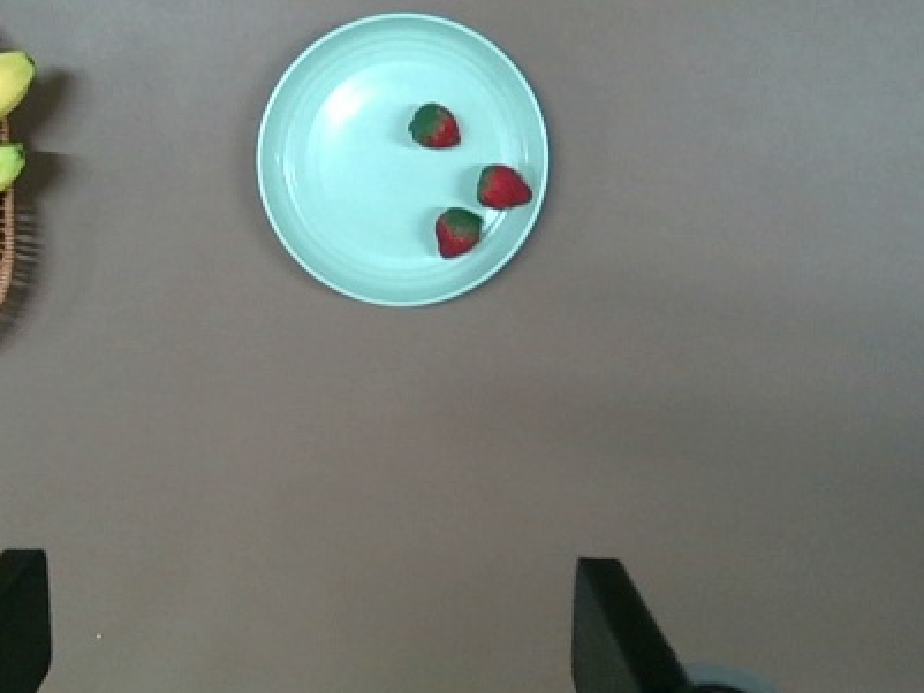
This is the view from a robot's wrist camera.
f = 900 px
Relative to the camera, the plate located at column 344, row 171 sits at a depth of 62.9 centimeters.
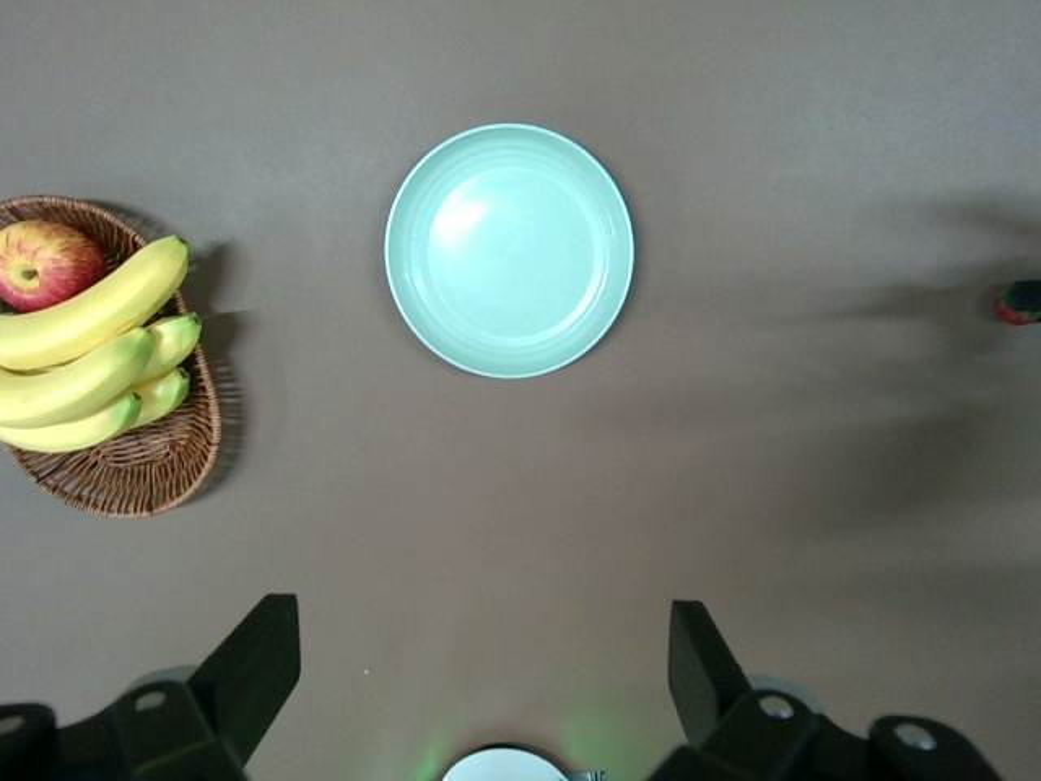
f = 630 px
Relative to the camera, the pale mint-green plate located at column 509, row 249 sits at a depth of 51.9 centimeters.
